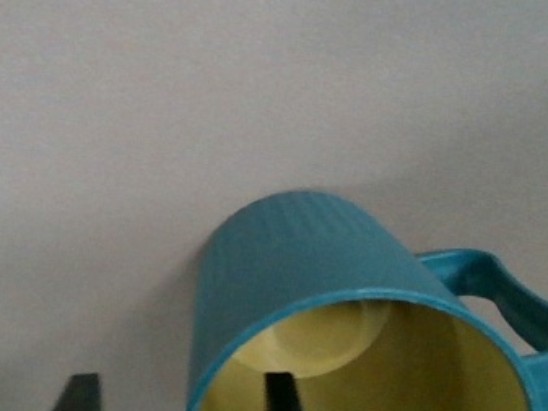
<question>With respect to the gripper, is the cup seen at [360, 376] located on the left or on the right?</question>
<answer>Confirmed: right.</answer>
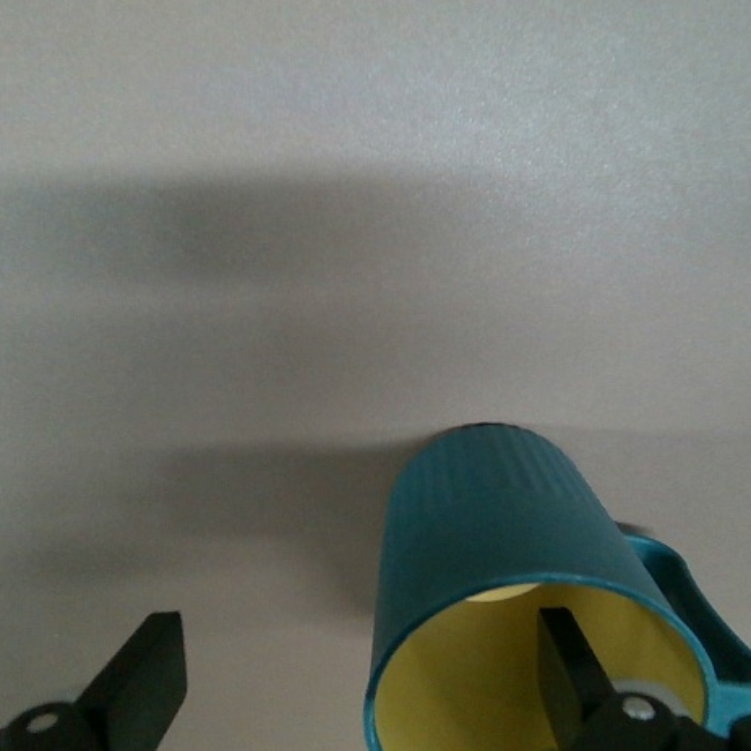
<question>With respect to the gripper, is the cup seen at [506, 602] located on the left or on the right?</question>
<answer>Confirmed: right.</answer>
